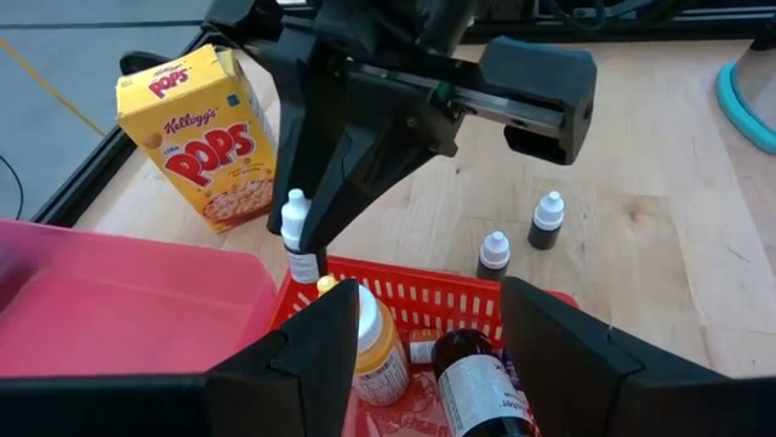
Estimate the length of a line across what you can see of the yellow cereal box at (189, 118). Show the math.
True size ≈ 12.5 cm
Opposite edges: (165, 62), (236, 223)
Size in the image = √((236 − 165)² + (223 − 62)²) = 176 px
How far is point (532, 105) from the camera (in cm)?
13.7
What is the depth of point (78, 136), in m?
1.934
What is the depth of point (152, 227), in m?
0.333
